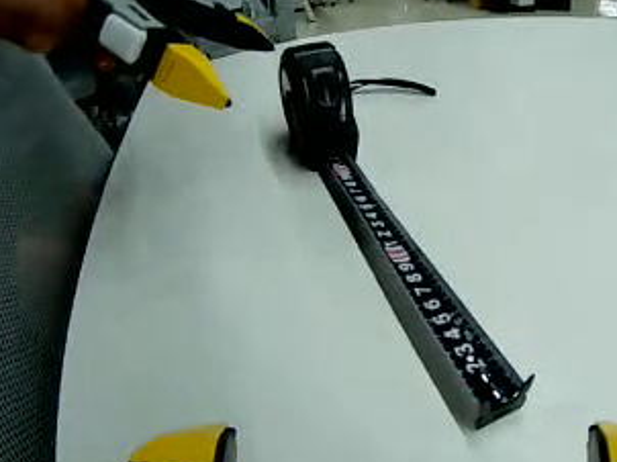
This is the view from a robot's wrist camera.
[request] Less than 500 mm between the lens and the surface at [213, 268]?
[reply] Yes.
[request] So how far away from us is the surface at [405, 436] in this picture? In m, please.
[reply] 0.158 m.
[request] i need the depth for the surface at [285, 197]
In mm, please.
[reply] 306 mm.
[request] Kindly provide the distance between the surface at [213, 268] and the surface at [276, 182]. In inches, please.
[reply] 3.7 in.
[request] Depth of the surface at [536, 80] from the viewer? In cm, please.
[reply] 43.0 cm.
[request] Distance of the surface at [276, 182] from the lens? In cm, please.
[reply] 32.3 cm.
